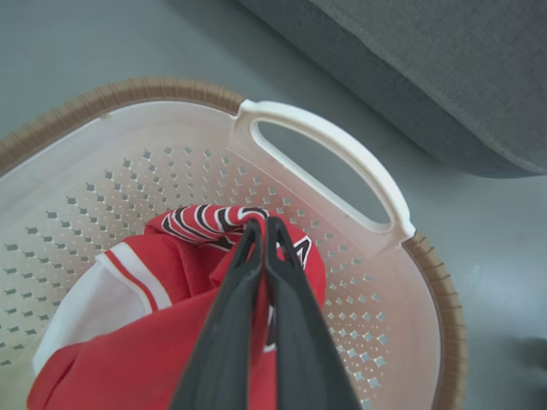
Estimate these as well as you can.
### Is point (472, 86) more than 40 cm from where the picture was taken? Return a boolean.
False

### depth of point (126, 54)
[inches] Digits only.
11.4

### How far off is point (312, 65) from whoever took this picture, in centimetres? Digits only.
36.5

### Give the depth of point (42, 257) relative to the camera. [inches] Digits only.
6.4

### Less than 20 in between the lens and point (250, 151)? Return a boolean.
True

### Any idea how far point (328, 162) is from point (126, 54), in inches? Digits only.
9.9

